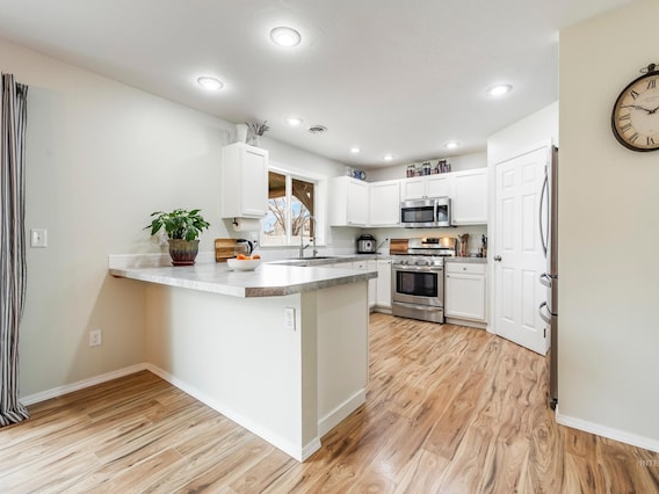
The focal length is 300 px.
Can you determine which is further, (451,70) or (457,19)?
(451,70)

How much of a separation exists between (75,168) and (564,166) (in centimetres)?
339

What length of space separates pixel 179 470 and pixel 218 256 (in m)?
2.08

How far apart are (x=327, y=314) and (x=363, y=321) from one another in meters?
0.44

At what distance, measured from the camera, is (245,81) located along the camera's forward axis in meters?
2.53

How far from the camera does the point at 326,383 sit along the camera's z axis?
5.90 ft

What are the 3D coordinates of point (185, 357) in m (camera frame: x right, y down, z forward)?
(-1.09, 0.84, 2.34)

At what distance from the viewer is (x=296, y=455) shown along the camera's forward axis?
1.58 metres

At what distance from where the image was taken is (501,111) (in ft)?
10.0

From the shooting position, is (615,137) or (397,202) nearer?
(615,137)

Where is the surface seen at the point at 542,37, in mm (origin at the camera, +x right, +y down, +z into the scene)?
(1373, -1348, 1925)

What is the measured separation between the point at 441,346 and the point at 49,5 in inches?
157

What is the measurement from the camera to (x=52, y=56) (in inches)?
87.8

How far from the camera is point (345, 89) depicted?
8.66ft

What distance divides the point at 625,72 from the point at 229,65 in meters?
2.50

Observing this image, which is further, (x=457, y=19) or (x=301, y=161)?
(x=301, y=161)

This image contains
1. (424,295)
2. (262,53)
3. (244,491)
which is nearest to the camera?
(244,491)

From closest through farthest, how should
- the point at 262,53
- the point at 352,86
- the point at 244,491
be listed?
the point at 244,491, the point at 262,53, the point at 352,86

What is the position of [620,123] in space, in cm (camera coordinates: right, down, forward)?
(159, -68, 162)

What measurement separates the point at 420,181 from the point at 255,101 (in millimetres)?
2799

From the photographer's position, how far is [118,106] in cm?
258

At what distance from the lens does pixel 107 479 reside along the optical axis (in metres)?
1.47

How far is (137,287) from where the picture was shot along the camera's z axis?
8.89 feet
